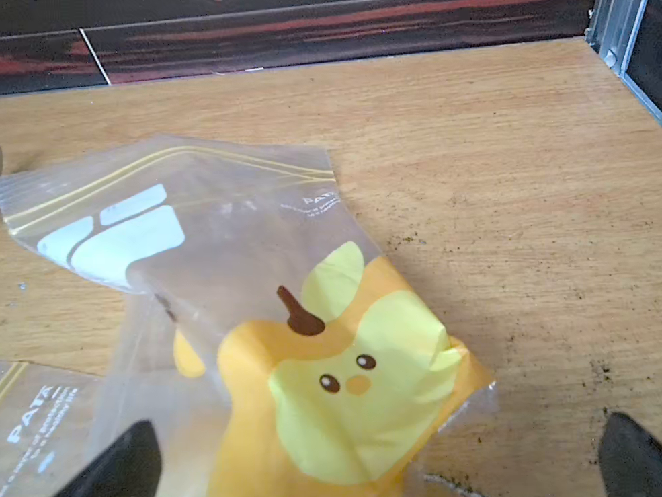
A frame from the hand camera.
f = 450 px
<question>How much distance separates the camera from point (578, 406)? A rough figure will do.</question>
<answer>18cm</answer>
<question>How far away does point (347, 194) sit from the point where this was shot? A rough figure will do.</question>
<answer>29cm</answer>
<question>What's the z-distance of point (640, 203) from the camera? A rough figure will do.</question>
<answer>25cm</answer>
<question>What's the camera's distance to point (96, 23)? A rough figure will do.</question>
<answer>42cm</answer>
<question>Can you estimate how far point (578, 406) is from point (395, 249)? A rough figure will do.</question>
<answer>11cm</answer>
